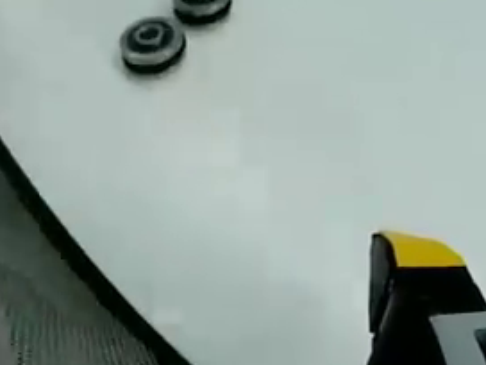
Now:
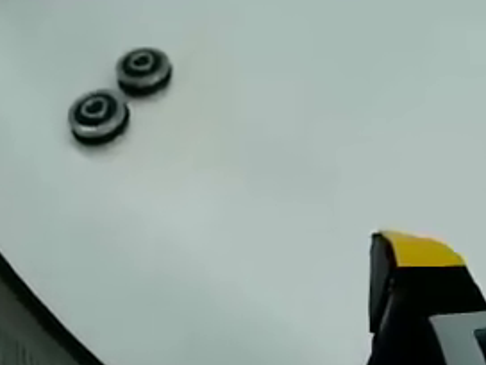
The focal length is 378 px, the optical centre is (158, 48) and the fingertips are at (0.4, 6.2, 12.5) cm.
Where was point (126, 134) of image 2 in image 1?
[182, 63]
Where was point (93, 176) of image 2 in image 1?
[145, 108]
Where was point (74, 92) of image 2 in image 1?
[125, 21]
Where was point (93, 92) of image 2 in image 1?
[148, 19]
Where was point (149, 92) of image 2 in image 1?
[207, 21]
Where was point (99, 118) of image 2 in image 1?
[153, 46]
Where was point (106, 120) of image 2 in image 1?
[161, 48]
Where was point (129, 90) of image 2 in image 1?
[186, 19]
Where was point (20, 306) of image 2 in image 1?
[54, 252]
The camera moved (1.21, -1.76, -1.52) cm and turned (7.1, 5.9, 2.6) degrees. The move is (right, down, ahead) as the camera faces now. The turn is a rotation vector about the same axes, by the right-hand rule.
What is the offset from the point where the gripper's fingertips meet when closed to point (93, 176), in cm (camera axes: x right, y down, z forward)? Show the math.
Same point in image 1: (145, 108)
Lens distortion: too large to triangulate
Depth ~ 23.8 cm
Right of the camera ~ -4.3 cm
Down from the camera ~ 8.4 cm
From the fingertips = (right, down, depth) - fingertips = (-4.3, 8.4, 23.8) - (0.4, 6.2, 12.5) = (-4.7, 2.2, 11.3) cm
Would closing now pinch that exact spot? no
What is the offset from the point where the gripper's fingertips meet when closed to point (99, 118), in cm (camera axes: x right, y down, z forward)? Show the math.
Same point in image 1: (153, 46)
Lens distortion: small
With the camera's turn undone = (153, 46) rotated by (-7.1, -5.9, -2.6) degrees = (115, 94)
Shift in y = 94 - 118 = -24 px
Pixels from centre = 94 - 48 = 46 px
Depth = (focal length * move down - pixels from centre * move ahead) / shift = (378 * (-1.76) - 46 * (-1.52)) / (-24) = (-665.28 - (-69.92)) / (-24) = -595.36 / (-24) = 24.8 cm
Right of the camera ~ -4.0 cm
Down from the camera ~ 4.7 cm
From the fingertips = (right, down, depth) - fingertips = (-4.0, 4.7, 24.8) - (0.4, 6.2, 12.5) = (-4.4, -1.5, 12.3) cm
Would closing now pinch that exact spot? no
